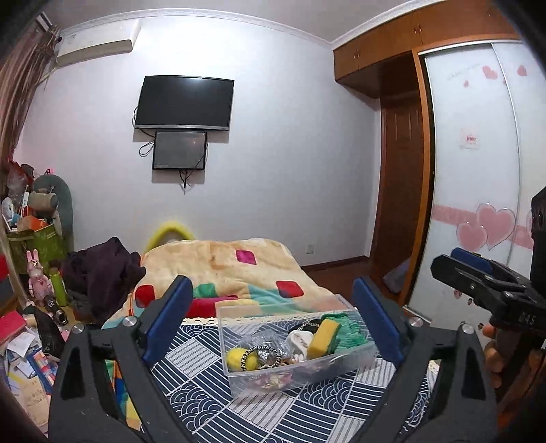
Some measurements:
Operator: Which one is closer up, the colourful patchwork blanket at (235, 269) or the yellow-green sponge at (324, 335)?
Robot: The yellow-green sponge
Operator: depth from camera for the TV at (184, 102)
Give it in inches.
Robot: 49.6 in
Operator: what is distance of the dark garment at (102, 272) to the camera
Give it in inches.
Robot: 21.8 in
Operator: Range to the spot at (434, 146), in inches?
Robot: 40.5 in
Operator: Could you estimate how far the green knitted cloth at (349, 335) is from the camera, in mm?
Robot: 293 mm
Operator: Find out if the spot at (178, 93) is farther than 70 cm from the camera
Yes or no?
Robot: Yes
